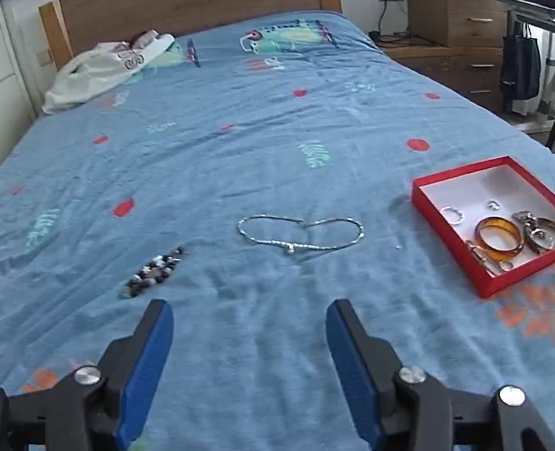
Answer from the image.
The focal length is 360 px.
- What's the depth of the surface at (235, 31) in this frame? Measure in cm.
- About 137.0cm.
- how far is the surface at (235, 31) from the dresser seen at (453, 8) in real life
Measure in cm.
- About 112.3cm.
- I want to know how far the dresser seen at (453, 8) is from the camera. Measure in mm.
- About 1415mm.
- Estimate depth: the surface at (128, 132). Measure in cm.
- About 85.4cm.
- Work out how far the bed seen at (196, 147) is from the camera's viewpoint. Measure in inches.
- About 28.1in.
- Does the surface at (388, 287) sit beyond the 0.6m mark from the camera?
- No.
